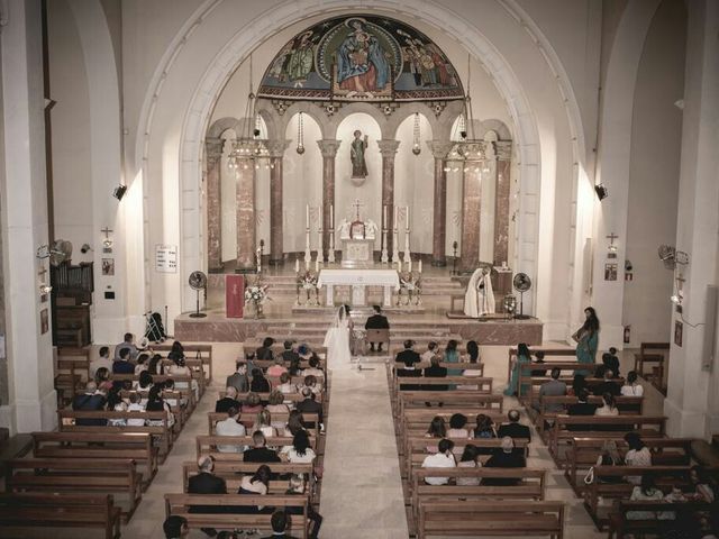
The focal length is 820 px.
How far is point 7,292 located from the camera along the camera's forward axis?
41.6 feet

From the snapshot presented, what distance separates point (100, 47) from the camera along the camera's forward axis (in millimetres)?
18547

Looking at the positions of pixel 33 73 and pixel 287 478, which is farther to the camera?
pixel 33 73

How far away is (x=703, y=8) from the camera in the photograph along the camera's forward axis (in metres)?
12.4

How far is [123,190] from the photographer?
19.0m

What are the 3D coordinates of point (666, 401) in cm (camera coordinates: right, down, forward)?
(504, 217, 1341)

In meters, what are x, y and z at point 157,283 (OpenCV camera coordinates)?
(-4.97, 0.35, 20.12)

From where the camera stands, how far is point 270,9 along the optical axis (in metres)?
19.3

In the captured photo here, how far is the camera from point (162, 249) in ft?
65.5

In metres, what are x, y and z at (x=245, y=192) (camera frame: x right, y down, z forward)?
(-3.46, -2.33, 24.77)

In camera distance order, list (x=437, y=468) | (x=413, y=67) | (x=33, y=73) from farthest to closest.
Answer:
1. (x=413, y=67)
2. (x=33, y=73)
3. (x=437, y=468)

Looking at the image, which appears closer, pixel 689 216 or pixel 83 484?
pixel 83 484

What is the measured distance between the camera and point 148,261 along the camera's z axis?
65.3ft

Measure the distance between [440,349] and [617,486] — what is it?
6727 mm

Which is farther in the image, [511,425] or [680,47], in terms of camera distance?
[680,47]

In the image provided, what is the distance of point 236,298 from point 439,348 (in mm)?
5525

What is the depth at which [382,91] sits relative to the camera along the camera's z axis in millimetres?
25703

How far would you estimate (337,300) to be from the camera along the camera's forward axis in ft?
69.6

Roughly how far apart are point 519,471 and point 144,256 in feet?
40.9

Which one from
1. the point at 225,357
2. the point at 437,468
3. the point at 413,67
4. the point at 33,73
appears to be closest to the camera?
the point at 437,468

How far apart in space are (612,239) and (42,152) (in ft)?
40.2

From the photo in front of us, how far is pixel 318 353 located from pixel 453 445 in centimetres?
657

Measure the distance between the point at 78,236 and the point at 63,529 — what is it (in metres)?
11.5
